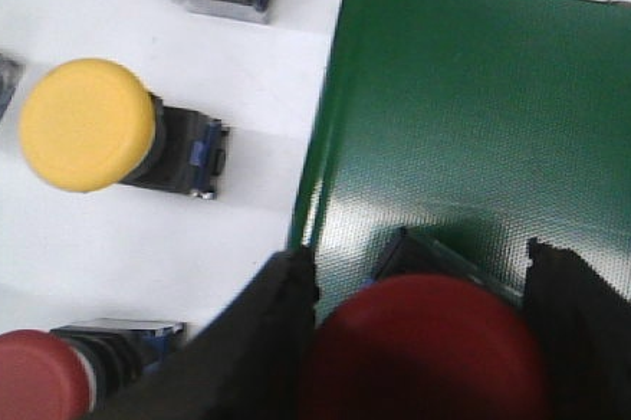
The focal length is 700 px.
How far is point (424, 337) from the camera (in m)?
0.10
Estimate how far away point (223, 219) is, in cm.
27.0
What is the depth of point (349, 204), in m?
0.20
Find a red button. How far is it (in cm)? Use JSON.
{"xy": [424, 406], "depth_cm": 10.2}
